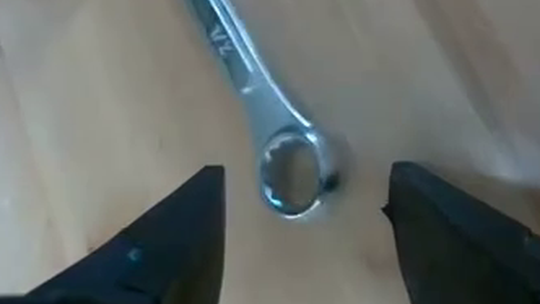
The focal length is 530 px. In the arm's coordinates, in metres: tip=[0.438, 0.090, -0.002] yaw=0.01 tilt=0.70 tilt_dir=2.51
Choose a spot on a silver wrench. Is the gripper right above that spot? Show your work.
Silver wrench: at (296, 160)
Where the gripper would land: (347, 186)
Gap right in the picture ≈ -0.012 m
Gap up in the picture ≈ 0.006 m
Picture right, in the arm's axes = (cos(yaw), sin(yaw)) = (cos(0.01), sin(0.01)) = (1.000, 0.010)
Picture up, in the arm's axes = (-sin(yaw), cos(yaw)) = (-0.010, 1.000)
Move = gap right * picture right + gap up * picture up = -0.012 * (1.000, 0.010) + 0.006 * (-0.010, 1.000) = (-0.012, 0.006) m
Goal = tip + move = (0.438, 0.090) + (-0.012, 0.006) = (0.426, 0.096) m
Length of the move = sqrt((-0.012)^2 + 0.006^2) = 0.013 m
Lined up (within 0.02 m)? 0.013 < 0.02, so yes
